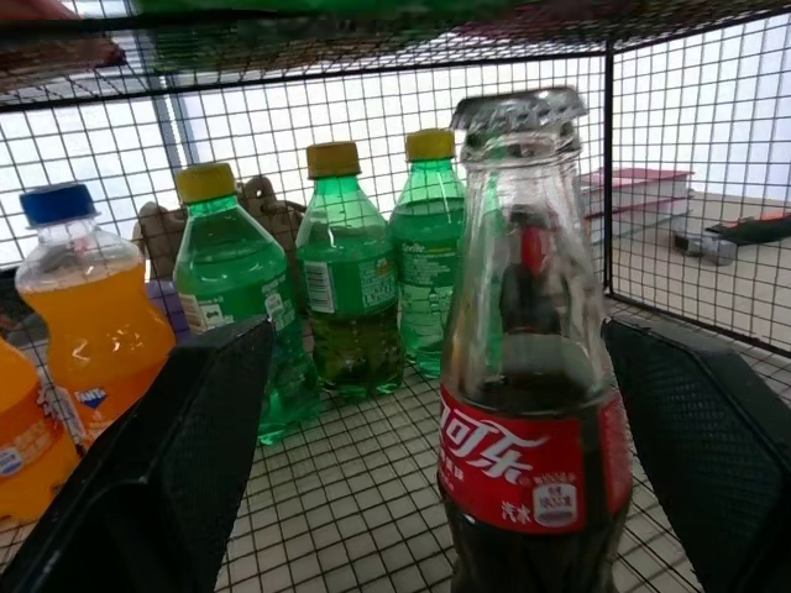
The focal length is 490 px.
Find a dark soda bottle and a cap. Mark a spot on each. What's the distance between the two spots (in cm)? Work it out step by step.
Dark soda bottle: at (537, 463), depth: about 11.4 cm
Cap: at (334, 159), depth: about 28.0 cm
Offset in the image plane: about 13.7 cm
Depth offset = 28.0 - 11.4 = 16.6 cm
Straight-line distance = sqrt(offset in the image plane^2 + depth offset^2) = sqrt(13.7^2 + 16.6^2) = 21.5 cm
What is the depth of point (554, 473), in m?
0.114
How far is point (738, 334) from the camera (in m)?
0.347
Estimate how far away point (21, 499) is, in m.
0.248
